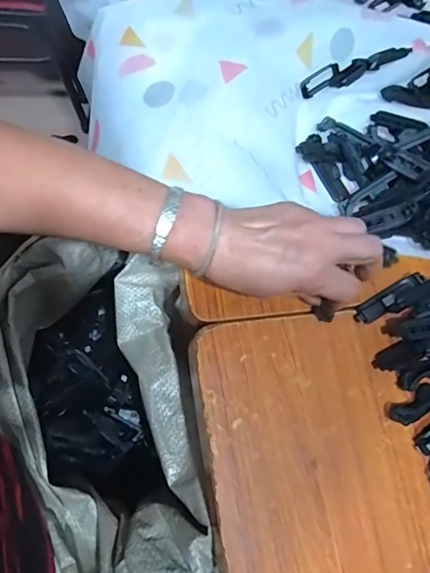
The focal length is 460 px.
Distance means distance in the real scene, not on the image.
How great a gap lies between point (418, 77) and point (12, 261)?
1.549ft

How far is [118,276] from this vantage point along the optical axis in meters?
0.506

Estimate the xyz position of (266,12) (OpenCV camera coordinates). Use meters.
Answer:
(0.051, -0.274, 0.455)

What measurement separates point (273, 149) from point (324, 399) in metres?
0.230

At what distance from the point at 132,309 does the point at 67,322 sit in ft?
0.625

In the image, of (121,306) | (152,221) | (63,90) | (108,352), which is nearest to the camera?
(152,221)

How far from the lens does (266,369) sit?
39.6cm

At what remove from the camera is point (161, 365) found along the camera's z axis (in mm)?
467

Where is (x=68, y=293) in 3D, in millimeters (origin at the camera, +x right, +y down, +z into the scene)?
(-160, 8, 491)

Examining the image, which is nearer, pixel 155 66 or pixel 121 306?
pixel 155 66

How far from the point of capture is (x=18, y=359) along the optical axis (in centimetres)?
42.3

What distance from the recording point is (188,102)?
423 millimetres

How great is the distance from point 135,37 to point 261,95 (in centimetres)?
15.2

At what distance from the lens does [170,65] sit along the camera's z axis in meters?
0.442

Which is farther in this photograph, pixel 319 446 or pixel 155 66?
pixel 155 66

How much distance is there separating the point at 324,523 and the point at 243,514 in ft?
0.215

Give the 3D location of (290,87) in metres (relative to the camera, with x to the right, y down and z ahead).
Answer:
(0.074, -0.198, 0.456)

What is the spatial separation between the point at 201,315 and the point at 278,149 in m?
0.174

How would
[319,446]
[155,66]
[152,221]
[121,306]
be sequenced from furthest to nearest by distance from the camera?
[121,306], [155,66], [319,446], [152,221]

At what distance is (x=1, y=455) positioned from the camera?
0.372 metres

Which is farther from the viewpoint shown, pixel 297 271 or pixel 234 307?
pixel 234 307

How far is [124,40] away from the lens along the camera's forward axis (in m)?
0.463

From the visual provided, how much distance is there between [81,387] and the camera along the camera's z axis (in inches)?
22.54
